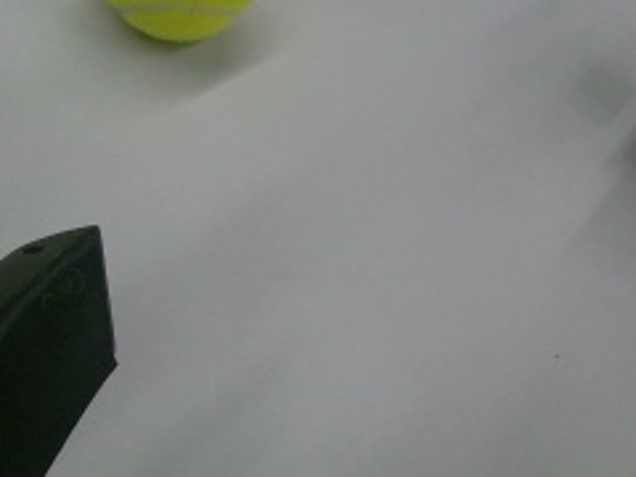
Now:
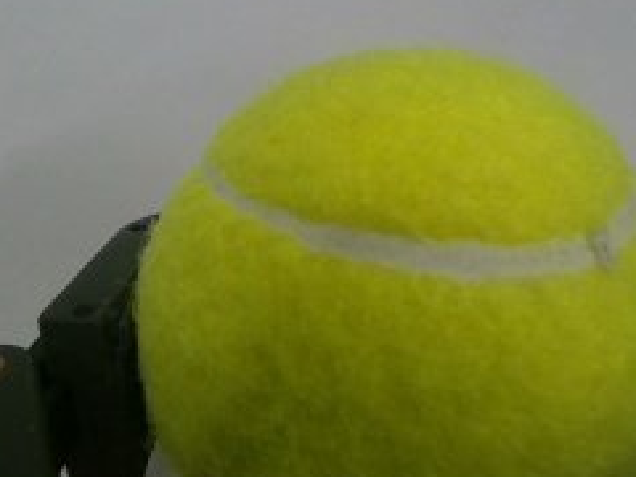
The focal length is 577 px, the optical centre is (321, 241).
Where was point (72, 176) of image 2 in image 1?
[75, 1]
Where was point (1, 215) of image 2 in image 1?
[32, 14]
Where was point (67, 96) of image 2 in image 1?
out of view
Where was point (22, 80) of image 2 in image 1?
out of view
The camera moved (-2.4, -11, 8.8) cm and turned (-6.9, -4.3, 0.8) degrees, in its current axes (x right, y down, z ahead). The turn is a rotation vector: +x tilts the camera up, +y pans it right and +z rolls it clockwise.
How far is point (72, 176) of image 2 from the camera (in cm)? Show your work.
Same point in image 1: (75, 1)
Lens distortion: small
With the camera's turn undone = (75, 1) rotated by (6.9, 4.3, -0.8) degrees = (108, -73)
Parallax in y = -73 − 176 = -249 px
Pixels from centre = -73 − 241 = -314 px
Depth = (focal length × move down − pixels from centre × move ahead) ÷ parallax = (577 × (-11) − (-314) × 8.8) ÷ (-249) = (-6347 − (-2763.2)) ÷ (-249) = -3583.8 ÷ (-249) = 14.4 cm
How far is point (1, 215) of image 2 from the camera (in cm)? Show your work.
Same point in image 1: (32, 14)
Lens distortion: small
With the camera's turn undone = (32, 14) rotated by (6.9, 4.3, -0.8) degrees = (66, -57)
Parallax in y = -57 − 215 = -272 px
Pixels from centre = -57 − 241 = -298 px
Depth = (focal length × move down − pixels from centre × move ahead) ÷ parallax = (577 × (-11) − (-298) × 8.8) ÷ (-272) = (-6347 − (-2622.4)) ÷ (-272) = -3724.6 ÷ (-272) = 13.7 cm
